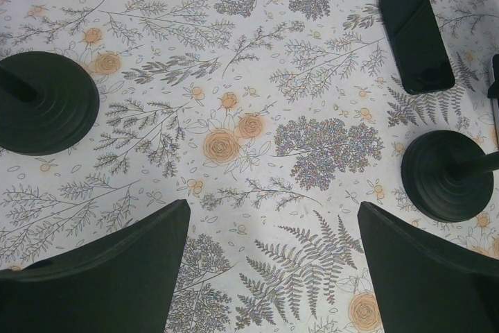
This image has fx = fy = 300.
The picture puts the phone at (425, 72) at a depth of 38 cm.
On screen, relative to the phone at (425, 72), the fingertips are lower.
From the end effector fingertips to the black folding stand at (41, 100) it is 30 cm.
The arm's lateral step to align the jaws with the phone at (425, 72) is 19 cm to the right.
